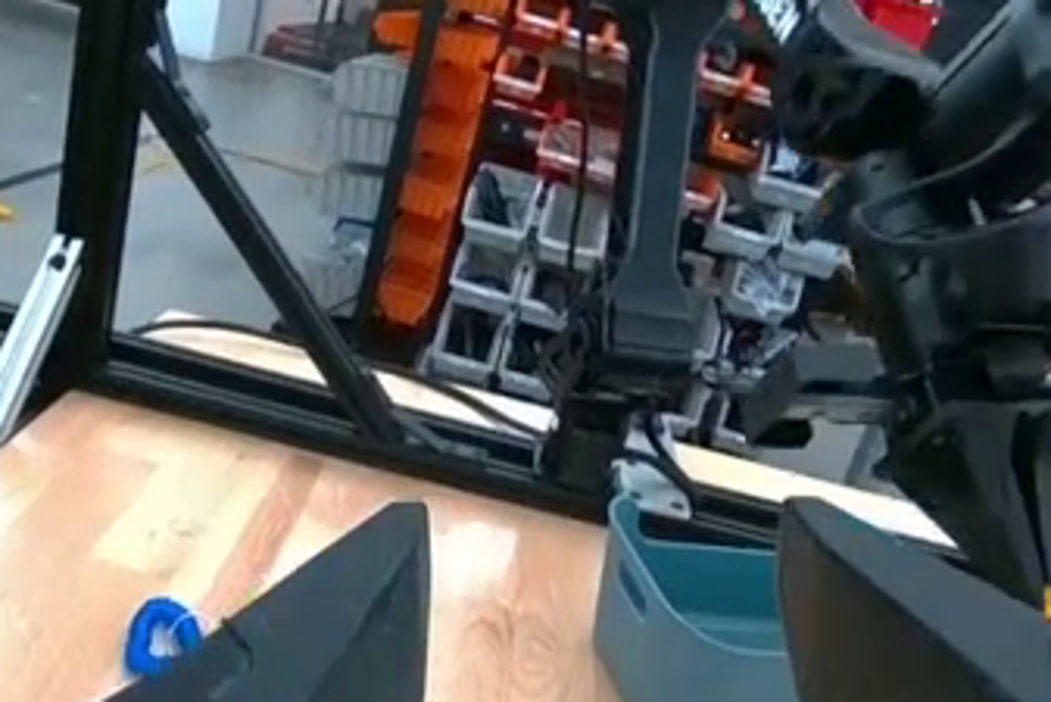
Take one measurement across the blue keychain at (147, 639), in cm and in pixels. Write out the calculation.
True size ≈ 3.5 cm
Opposite edges: (125, 656), (189, 611)
Size in the image = √((189 - 125)² + (656 - 611)²) = 78 px
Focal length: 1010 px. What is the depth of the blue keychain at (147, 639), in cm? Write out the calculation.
Depth = focal length × true size / size in the image = 1010 × 3.5 / 78 = 45.3 cm
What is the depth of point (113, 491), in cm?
59.8
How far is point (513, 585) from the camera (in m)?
0.614
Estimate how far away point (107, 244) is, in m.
0.675
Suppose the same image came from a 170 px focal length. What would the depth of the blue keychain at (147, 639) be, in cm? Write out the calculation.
Depth = focal length × true size / size in the image = 170 × 3.5 / 78 = 7.6 cm
